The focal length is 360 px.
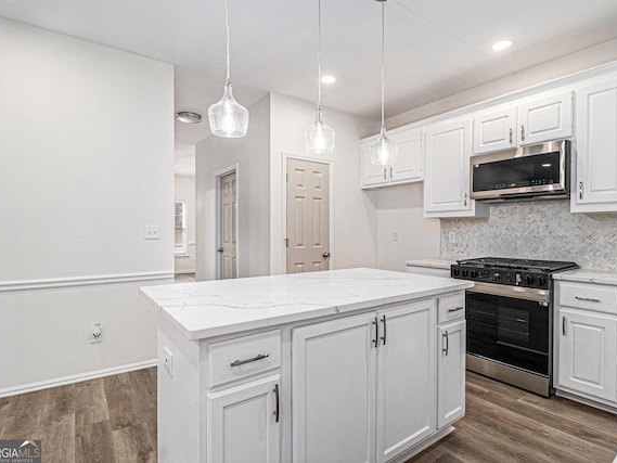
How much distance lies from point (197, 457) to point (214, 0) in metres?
2.54

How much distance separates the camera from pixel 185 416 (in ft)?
4.35

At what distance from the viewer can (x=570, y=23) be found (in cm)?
252

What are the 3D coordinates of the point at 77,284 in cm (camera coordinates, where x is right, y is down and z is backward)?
(-186, 43, -292)

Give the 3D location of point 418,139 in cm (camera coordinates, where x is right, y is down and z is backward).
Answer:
(120, -101, -385)

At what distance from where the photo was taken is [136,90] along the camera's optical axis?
10.3 feet

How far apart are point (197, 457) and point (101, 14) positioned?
112 inches

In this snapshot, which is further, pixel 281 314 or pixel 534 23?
pixel 534 23

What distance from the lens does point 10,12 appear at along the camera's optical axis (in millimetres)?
2542

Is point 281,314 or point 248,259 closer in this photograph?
point 281,314

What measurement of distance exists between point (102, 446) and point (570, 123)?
383 cm

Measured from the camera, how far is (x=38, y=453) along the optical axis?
1974 millimetres

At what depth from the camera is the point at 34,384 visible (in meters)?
2.76

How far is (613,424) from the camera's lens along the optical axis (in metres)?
2.20

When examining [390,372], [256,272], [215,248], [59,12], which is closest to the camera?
[390,372]

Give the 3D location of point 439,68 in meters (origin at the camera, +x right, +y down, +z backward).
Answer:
(1.24, -1.53, -3.30)

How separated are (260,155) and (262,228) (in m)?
0.85

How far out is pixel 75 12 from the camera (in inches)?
99.2

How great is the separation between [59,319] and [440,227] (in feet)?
12.2

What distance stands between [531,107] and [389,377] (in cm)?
254

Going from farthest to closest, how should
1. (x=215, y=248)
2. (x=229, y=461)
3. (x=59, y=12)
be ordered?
(x=215, y=248)
(x=59, y=12)
(x=229, y=461)

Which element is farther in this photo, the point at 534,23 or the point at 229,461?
the point at 534,23

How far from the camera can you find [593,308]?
2.37 m
